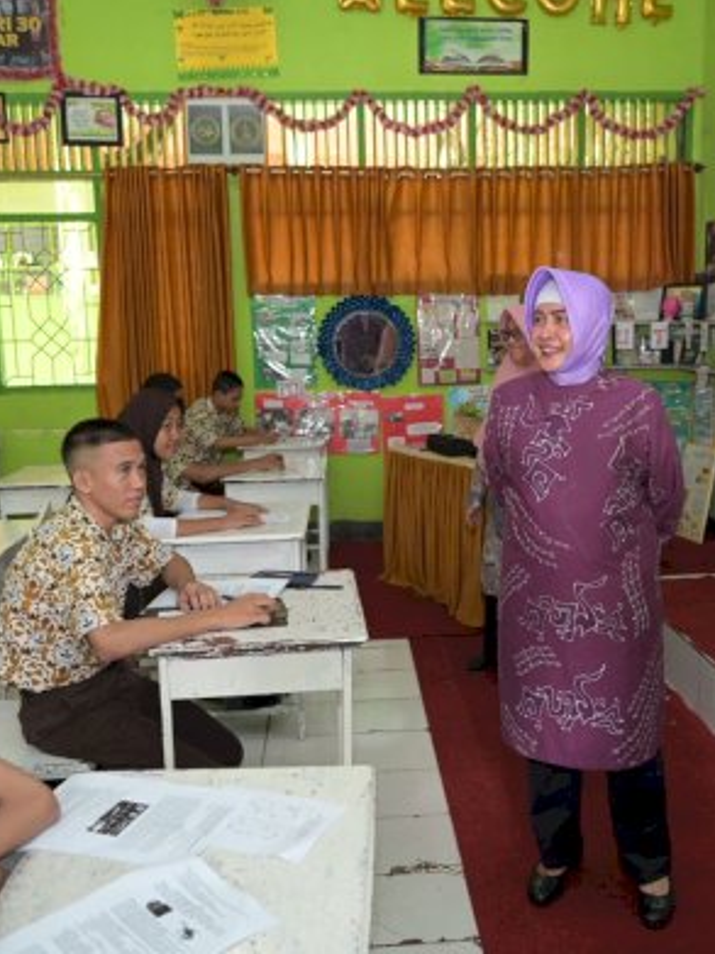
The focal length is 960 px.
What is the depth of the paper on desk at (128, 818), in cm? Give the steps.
Edge pixels: (56, 791), (227, 814)
Real size: about 24.7 cm
Apparent size = sqrt((227 - 56)^2 + (814 - 791)^2) = 173 px
Depth = focal length * real size / apparent size = 960 * 24.7 / 173 = 137.1 cm
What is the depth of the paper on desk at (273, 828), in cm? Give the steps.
Edge pixels: (218, 791), (338, 811)
Real size: about 17.0 cm
Apparent size = sqrt((338 - 218)^2 + (811 - 791)^2) = 122 px
Depth = focal length * real size / apparent size = 960 * 17.0 / 122 = 133.8 cm
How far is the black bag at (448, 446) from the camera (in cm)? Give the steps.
Edge pixels: (425, 441), (476, 449)
Real size: about 25.3 cm
Apparent size = sqrt((476 - 425)^2 + (449 - 441)^2) = 52 px
Depth = focal length * real size / apparent size = 960 * 25.3 / 52 = 467.1 cm
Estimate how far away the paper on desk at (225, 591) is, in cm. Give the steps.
Edge pixels: (148, 604), (287, 585)
Real size: about 36.4 cm
Apparent size = sqrt((287 - 148)^2 + (604 - 585)^2) = 140 px
Depth = focal length * real size / apparent size = 960 * 36.4 / 140 = 249.6 cm
